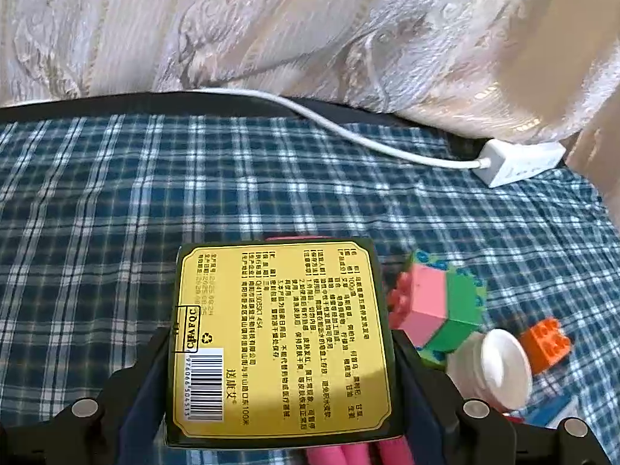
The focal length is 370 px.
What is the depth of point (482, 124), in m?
0.336
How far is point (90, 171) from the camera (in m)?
0.257
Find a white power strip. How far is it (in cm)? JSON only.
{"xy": [510, 161], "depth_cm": 32.0}
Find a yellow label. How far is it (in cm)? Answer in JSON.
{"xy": [279, 351], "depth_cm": 9.8}
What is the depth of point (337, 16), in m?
0.266
